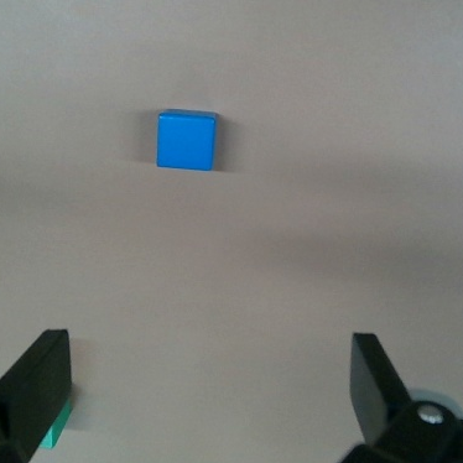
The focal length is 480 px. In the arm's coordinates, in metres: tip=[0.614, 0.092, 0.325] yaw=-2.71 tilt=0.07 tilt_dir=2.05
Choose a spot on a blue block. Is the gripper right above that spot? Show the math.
Blue block: at (187, 131)
Where the gripper would land: (232, 167)
Error right in the image: about -0.038 m
Error up in the image: about 0.042 m
Image right, in the arm's axes = (cos(yaw), sin(yaw)) = (cos(-2.71), sin(-2.71)) = (-0.908, -0.418)
Image up, in the arm's axes = (-sin(yaw), cos(yaw)) = (0.418, -0.908)
Move = error right * image right + error up * image up = -0.038 * (-0.908, -0.418) + 0.042 * (0.418, -0.908) = (0.052, -0.022) m
New position = tip + move = (0.614, 0.092) + (0.052, -0.022) = (0.666, 0.070) m
Length of the move = sqrt(0.052^2 + (-0.022)^2) = 0.056 m
Lined up (within 0.02 m)? 0.056 >= 0.02, so no
